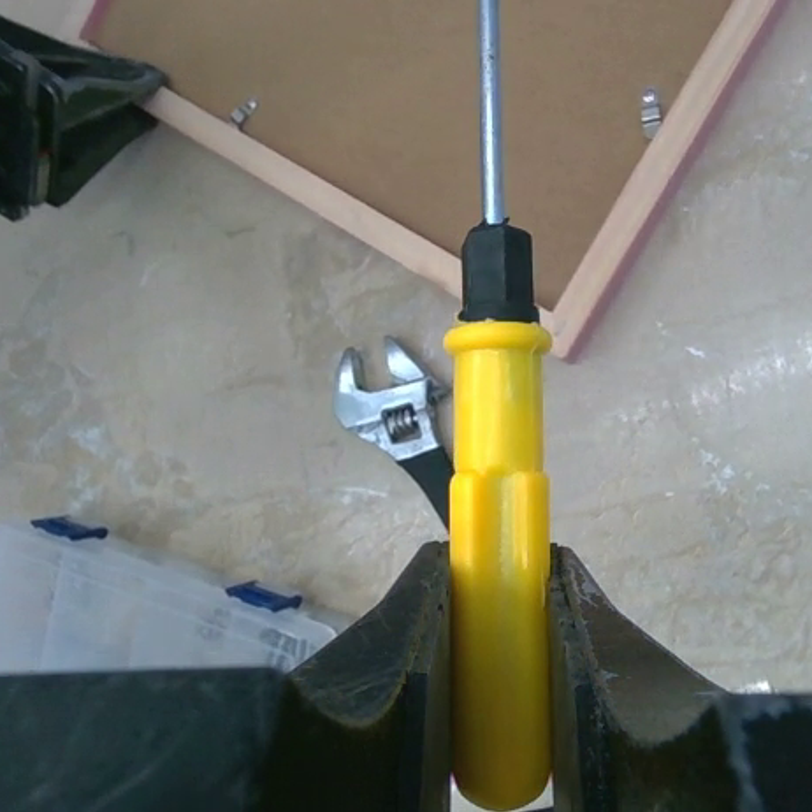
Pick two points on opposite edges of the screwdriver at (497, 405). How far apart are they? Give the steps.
Real size ≈ 1.5 cm
Edge pixels: (454, 405), (542, 405)
Size in the image = 542 - 454 = 88 px
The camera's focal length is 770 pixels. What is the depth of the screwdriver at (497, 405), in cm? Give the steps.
Distance from the camera = focal length · real size / size in the image = 770 · 1.5 / 88 = 13.1 cm
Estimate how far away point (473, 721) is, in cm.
11.6
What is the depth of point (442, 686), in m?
0.10
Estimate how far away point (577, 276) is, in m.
0.33
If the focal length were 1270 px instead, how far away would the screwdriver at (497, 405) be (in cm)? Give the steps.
Distance from the camera = focal length · real size / size in the image = 1270 · 1.5 / 88 = 21.6 cm
